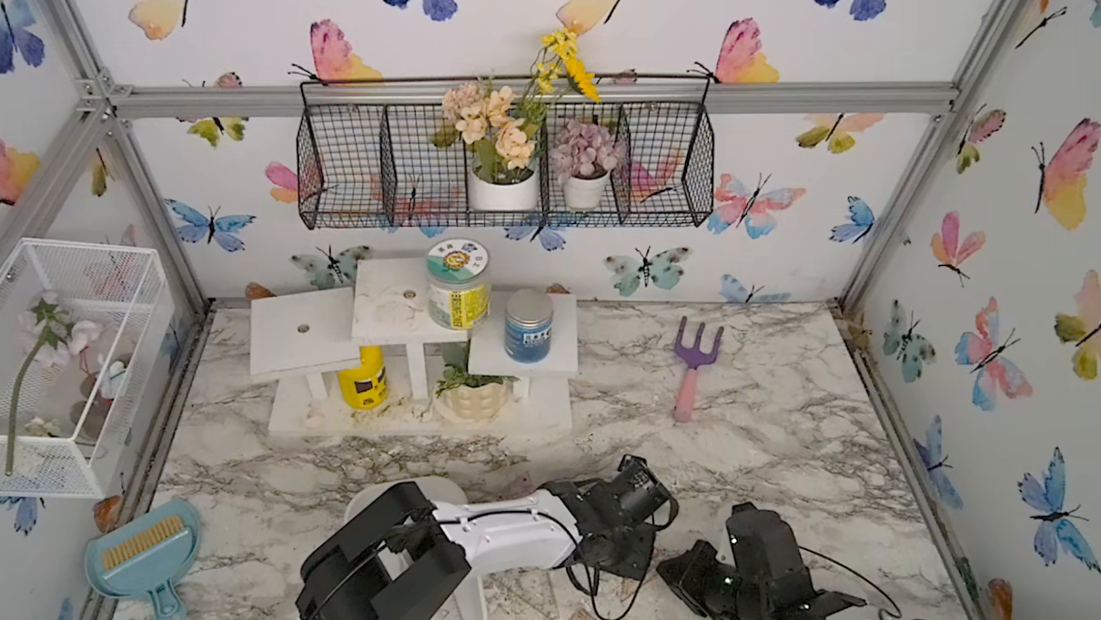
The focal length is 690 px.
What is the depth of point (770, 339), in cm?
119.2
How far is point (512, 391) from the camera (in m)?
1.078
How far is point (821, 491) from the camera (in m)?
1.004
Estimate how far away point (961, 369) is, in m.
0.984
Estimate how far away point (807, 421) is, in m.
1.078
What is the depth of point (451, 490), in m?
0.929
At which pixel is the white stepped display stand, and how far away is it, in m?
(366, 354), 0.979 m
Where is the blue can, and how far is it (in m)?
(529, 312), 0.898 m
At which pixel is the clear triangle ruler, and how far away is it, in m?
(537, 586), 0.908 m
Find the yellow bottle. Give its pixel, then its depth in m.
(366, 386), 1.014 m
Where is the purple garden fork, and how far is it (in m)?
(695, 356), 1.164 m
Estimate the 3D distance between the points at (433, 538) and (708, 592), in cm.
40.4
